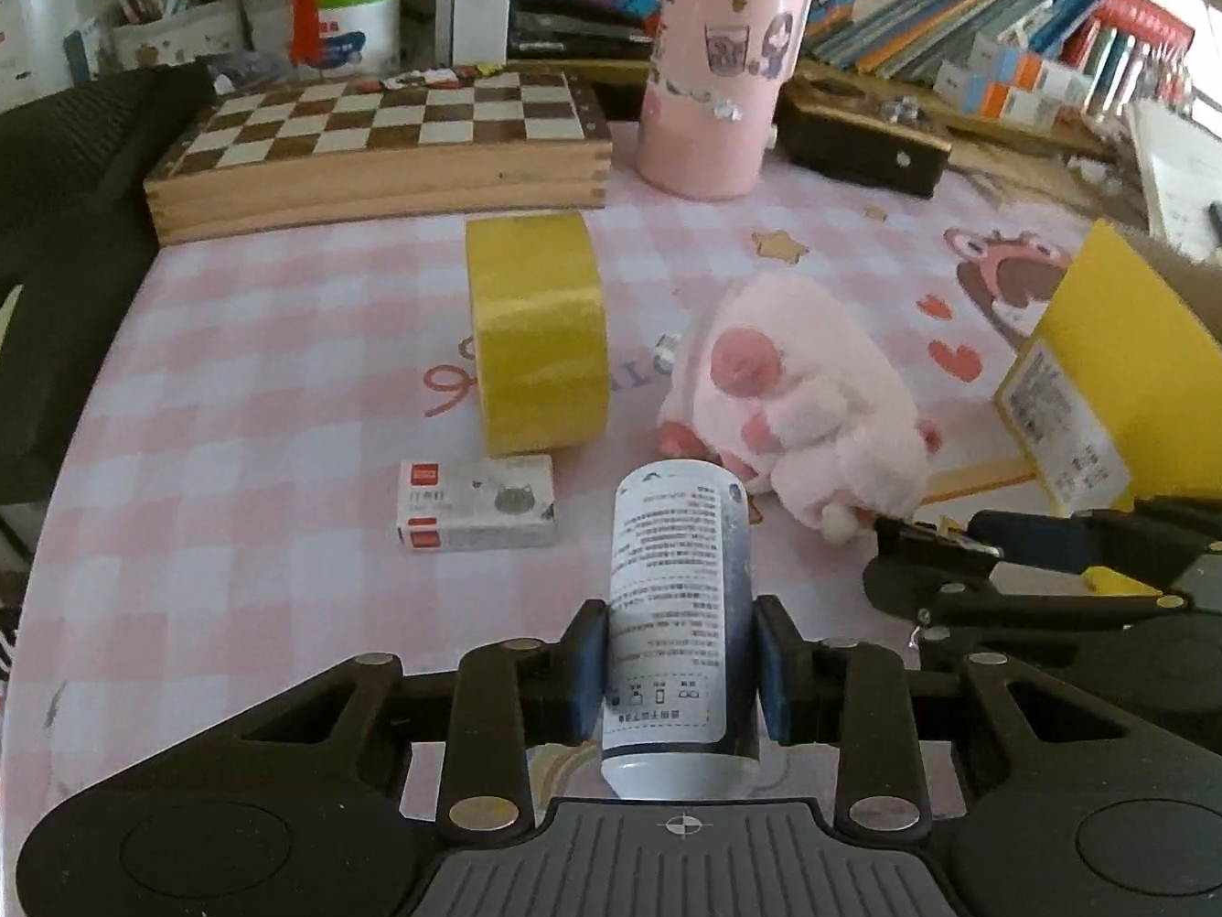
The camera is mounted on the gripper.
[request] A tray lid slides in from the camera's right side. Which is hidden last: the yellow tape roll or the pink plush?
[reply] the yellow tape roll
[request] Suppose the pink plush stays put and the yellow tape roll gets nudged away from it. Seen from the camera, does the yellow tape roll slide left or right?
[reply] left
